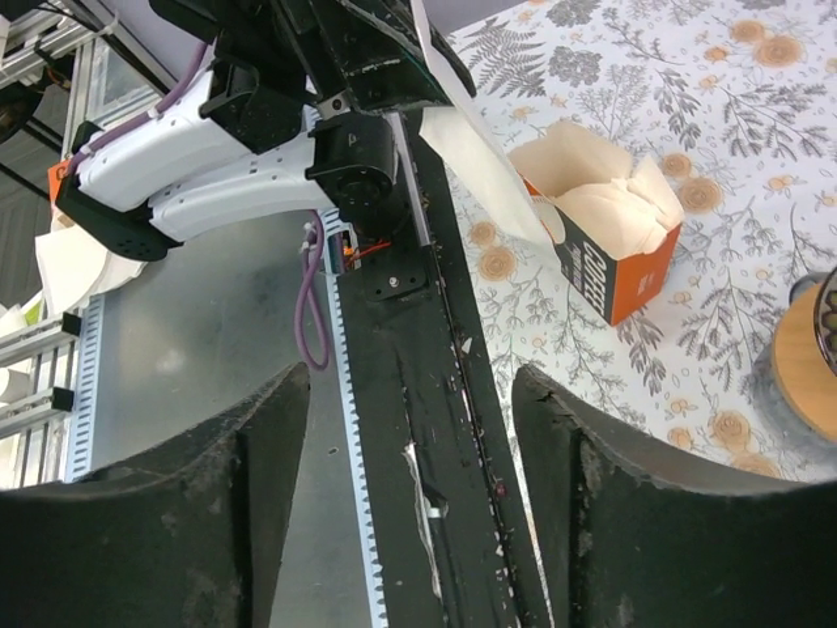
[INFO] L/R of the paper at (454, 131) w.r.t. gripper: Right.
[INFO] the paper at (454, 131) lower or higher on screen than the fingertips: Higher.
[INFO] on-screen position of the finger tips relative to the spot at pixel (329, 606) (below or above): Above.
